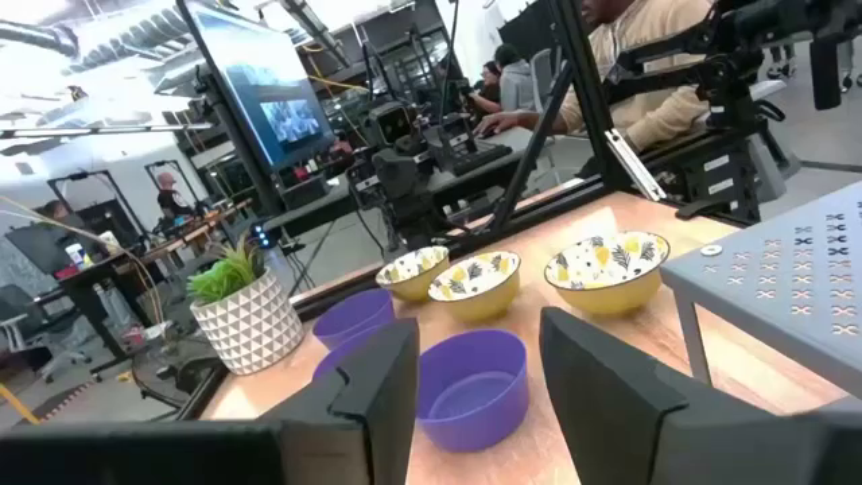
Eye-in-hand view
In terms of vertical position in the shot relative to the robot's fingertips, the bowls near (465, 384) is further down.
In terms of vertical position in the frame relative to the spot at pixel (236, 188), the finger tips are further down.
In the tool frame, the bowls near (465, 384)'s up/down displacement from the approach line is 0.217 m down.
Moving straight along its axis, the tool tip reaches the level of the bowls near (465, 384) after 0.258 m.
